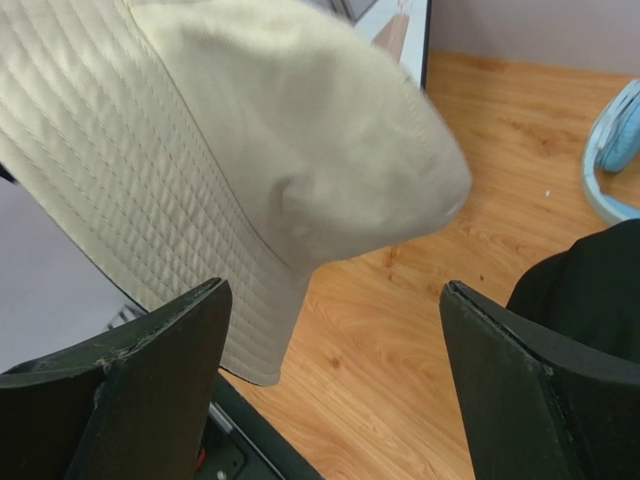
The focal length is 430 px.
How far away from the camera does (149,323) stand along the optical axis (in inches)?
4.08

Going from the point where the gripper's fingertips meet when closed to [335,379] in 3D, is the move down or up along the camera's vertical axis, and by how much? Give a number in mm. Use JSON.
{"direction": "down", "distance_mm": 169}

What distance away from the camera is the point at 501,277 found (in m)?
0.548

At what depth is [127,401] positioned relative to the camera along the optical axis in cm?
8.2

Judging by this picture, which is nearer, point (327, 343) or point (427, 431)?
point (427, 431)

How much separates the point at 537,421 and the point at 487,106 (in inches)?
28.32

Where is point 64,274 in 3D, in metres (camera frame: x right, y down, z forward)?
(-0.425, 0.057, 0.724)

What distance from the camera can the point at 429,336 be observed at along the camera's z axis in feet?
1.804

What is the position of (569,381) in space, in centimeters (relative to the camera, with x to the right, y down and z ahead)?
(3.9, 2.2, 6.6)

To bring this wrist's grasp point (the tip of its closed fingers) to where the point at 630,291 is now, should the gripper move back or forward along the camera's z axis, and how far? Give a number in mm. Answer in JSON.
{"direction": "forward", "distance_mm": 114}

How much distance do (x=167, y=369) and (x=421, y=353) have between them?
485mm

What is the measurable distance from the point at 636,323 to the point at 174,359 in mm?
273

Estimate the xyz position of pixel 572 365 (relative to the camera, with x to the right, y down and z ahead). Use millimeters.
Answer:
(44, 22, 73)

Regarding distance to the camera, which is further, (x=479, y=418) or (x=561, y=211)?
(x=561, y=211)

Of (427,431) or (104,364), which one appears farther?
(427,431)

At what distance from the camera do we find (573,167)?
0.582 meters

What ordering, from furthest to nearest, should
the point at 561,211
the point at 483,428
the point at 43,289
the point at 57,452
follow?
the point at 43,289
the point at 561,211
the point at 483,428
the point at 57,452

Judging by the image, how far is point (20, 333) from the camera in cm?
70.7

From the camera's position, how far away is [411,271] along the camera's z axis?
24.02 inches

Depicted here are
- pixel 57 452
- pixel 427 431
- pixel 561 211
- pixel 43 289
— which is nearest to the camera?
pixel 57 452

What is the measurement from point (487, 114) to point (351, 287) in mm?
364

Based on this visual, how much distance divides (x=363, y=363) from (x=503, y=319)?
489 mm

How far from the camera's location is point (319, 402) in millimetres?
568

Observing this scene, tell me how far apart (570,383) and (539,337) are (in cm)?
2.8

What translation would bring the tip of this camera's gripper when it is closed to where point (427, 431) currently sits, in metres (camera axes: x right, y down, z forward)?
(0.120, 0.206, 0.345)

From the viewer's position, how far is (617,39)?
0.586 meters

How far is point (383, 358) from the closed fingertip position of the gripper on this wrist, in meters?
0.441
